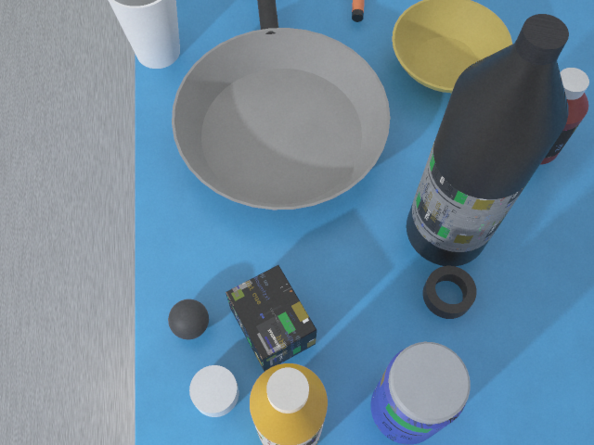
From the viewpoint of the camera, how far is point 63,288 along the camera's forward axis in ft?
4.881

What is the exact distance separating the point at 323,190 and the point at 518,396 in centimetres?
29.0

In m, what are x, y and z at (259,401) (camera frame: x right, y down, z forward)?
(-0.028, 0.136, 0.496)

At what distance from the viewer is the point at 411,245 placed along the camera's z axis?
704mm

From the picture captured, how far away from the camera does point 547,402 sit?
2.078 ft

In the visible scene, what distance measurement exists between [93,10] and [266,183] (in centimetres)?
134.8

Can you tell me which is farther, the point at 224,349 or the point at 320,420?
the point at 224,349

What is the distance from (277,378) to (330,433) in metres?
0.183

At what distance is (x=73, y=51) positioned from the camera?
1777 millimetres

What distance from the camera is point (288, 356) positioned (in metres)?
0.639

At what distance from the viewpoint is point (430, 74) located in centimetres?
79.5

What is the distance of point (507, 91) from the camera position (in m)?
0.460

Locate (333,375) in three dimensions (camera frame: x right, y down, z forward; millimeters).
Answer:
(36, 151, 644)

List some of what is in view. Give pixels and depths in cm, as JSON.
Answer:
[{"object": "bottle", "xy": [490, 144], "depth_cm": 48.4}, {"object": "box", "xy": [272, 317], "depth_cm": 61.4}]

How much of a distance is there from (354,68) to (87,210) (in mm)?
1000

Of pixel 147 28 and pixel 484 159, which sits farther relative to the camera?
pixel 147 28

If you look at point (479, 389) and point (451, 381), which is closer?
point (451, 381)

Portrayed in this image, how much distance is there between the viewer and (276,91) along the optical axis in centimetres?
78.4
